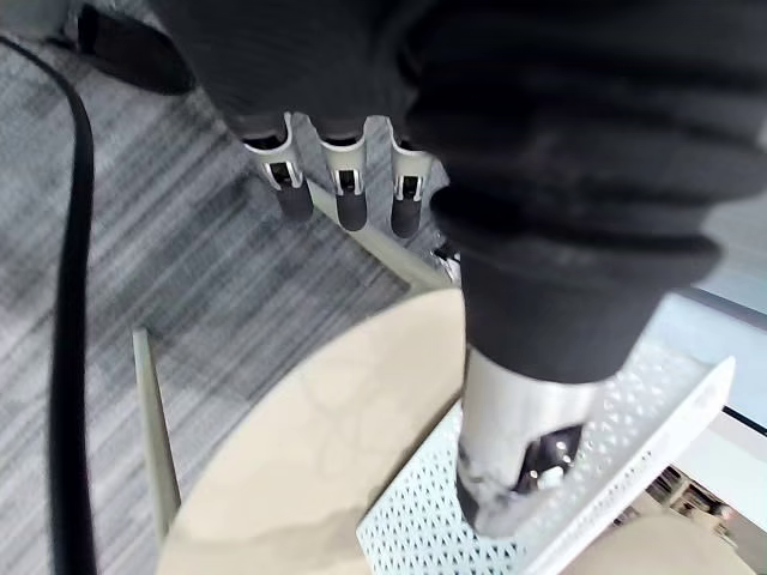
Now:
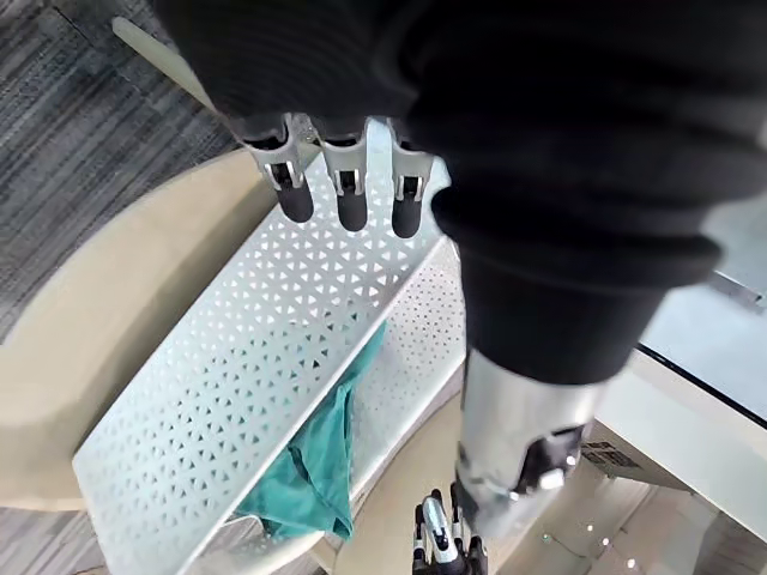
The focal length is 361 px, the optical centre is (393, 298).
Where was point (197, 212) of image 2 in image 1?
[369, 366]
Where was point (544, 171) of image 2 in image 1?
on the gripper
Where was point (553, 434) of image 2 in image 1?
on the gripper
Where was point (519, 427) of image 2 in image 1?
on the gripper
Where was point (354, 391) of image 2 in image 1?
hidden
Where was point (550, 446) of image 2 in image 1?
on the gripper
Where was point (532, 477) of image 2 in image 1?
on the gripper
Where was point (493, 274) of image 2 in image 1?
on the gripper
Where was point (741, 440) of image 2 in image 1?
out of view
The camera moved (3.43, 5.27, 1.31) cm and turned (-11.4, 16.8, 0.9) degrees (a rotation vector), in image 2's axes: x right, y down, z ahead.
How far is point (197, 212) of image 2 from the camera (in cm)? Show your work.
Match in image 1: (369, 366)
Lens distortion: small
Without the rotation = (369, 366) rotated by (11.4, -16.8, -0.9) degrees = (259, 296)
Disparity in y = 296 − 212 = 84 px
Pixels from centre = 296 − 298 = -2 px
Depth = (focal length × move down − pixels from centre × move ahead) ÷ disparity = (361 × 5.27 − (-2) × 1.31) ÷ 84 = (1902.47 − (-2.62)) ÷ 84 = 1905.09 ÷ 84 = 22.7 cm
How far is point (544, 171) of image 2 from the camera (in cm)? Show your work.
Match in image 1: it moves with the camera, so can't triangulate
Depth ≈ 5.3 cm
